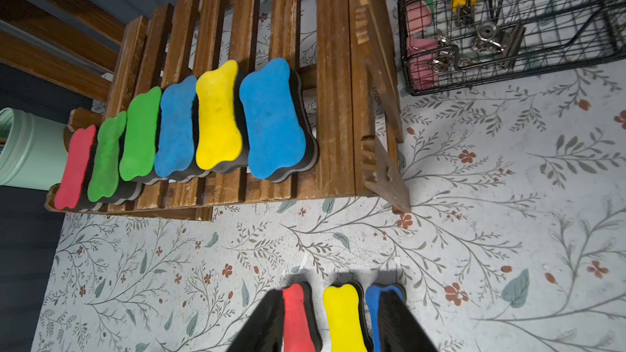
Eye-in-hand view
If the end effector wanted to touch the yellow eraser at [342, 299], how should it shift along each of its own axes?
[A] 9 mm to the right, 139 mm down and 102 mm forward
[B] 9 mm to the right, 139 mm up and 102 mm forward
[A] 9 mm to the right, 139 mm down and 102 mm forward
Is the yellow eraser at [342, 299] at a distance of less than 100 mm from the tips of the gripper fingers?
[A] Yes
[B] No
[B] No
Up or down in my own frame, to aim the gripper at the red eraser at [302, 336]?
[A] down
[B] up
[A] down
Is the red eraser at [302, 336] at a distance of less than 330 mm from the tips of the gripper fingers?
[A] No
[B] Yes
[B] Yes
